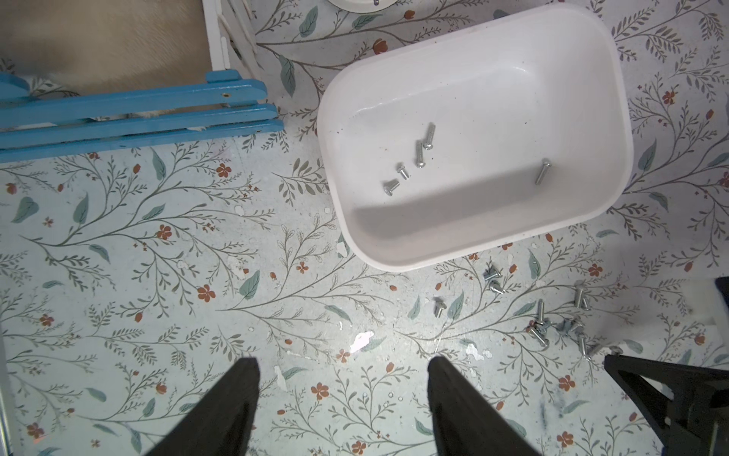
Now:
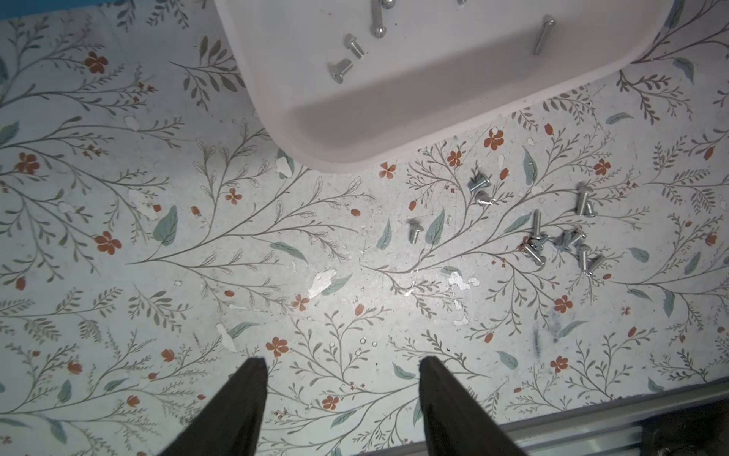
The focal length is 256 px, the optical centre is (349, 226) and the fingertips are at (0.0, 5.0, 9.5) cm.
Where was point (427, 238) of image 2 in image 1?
[449, 314]
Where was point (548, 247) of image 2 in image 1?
[551, 331]
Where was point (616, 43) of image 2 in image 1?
[598, 188]
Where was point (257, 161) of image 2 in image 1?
[323, 243]
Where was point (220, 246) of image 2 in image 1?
[287, 303]
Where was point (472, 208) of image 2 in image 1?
[487, 293]
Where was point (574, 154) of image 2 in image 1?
[570, 258]
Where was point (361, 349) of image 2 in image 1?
[389, 402]
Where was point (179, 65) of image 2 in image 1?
[277, 175]
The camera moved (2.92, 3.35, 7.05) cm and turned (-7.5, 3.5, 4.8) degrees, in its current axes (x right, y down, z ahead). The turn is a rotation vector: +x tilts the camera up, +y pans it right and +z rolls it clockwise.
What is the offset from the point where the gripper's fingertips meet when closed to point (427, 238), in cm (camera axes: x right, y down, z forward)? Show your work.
In image 1: (449, 314)
Lens distortion: small, but non-square pixels can throw off triangulation
Depth ≈ 22.7 cm
Right of the camera = (x - centre x) × depth / focal length = (427 - 349) × 22.7 / 256 = 6.9 cm
Down from the camera = (y - centre y) × depth / focal length = (238 - 226) × 22.7 / 256 = 1.1 cm
From the fingertips = (right, down, depth) - fingertips = (6.9, 1.1, 22.7) - (0.0, 5.0, 9.5) = (6.9, -3.9, 13.2) cm
Would the fingertips close on that exact spot? no
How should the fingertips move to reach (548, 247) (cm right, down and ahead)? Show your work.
In image 1: (551, 331)
Lens distortion: small, but non-square pixels can throw off triangulation
Depth ≈ 23.6 cm
Right of the camera ≈ 18.5 cm
Down from the camera ≈ 1.8 cm
From the fingertips = (right, down, depth) - fingertips = (18.5, 1.8, 23.6) - (0.0, 5.0, 9.5) = (18.5, -3.2, 14.1) cm
Would the fingertips close on that exact spot? no
